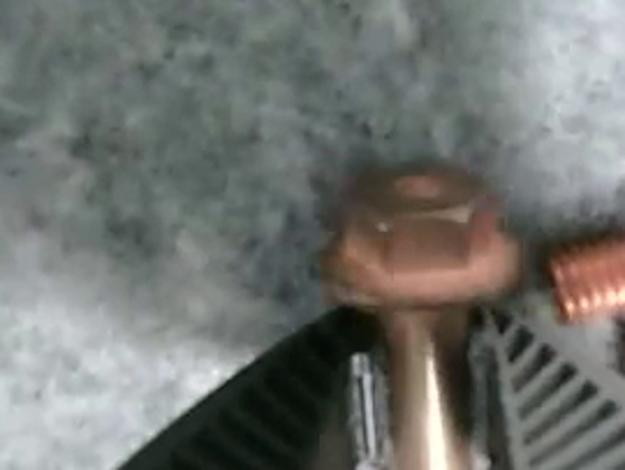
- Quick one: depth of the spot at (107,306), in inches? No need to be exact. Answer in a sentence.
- From the viewpoint of this photo, the spot at (107,306) is 5 in away.
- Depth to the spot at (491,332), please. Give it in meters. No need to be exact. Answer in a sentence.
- The spot at (491,332) lies at roughly 0.11 m from the camera.
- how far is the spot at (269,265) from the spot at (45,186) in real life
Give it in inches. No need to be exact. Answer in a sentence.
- Between the spot at (45,186) and the spot at (269,265), the distance is 1 in.
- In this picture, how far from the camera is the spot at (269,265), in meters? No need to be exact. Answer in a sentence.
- Seen from the camera, the spot at (269,265) lies at a depth of 0.12 m.
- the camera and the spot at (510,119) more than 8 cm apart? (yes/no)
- yes
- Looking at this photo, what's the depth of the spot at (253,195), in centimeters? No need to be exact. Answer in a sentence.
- In camera coordinates, the spot at (253,195) has a depth of 12 cm.
